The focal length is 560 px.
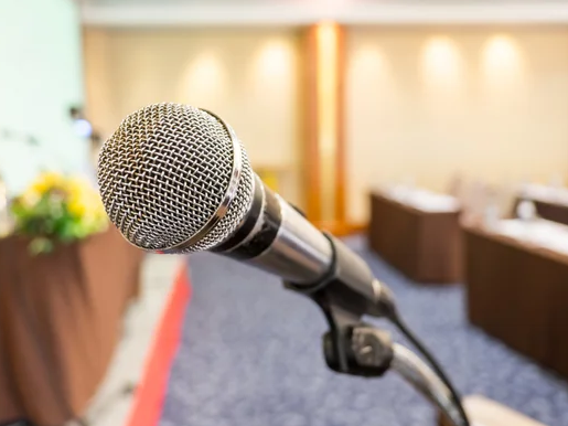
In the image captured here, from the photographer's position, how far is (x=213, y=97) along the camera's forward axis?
7.10m

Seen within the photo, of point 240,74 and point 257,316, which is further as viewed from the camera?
point 240,74

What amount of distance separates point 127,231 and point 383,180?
7.06m

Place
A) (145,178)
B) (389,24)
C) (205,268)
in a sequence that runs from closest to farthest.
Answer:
(145,178)
(205,268)
(389,24)

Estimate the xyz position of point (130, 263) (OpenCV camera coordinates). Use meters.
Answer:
(-0.95, 0.31, 3.45)

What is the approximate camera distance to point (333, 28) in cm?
677

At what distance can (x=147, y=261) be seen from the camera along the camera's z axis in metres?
5.06

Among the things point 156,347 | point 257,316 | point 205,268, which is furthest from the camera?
point 205,268

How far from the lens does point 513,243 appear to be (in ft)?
10.6

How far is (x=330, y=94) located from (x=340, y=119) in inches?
13.2

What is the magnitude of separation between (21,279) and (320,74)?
542 cm

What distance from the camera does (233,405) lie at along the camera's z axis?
104 inches

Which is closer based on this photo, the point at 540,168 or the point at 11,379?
the point at 11,379

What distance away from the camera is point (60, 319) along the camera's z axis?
80.4 inches

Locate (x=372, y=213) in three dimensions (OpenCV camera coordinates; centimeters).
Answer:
(91, 1, 583)

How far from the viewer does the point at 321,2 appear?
6.70 m

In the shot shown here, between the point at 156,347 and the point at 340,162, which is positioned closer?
the point at 156,347

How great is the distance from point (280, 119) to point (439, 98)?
208cm

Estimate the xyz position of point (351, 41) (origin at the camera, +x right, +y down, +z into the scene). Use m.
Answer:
(0.85, -2.18, 7.14)

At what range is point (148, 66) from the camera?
23.1 feet

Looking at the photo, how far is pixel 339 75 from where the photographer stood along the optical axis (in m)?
6.91

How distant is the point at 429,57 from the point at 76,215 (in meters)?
6.10

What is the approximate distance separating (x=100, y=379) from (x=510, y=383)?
1983 millimetres
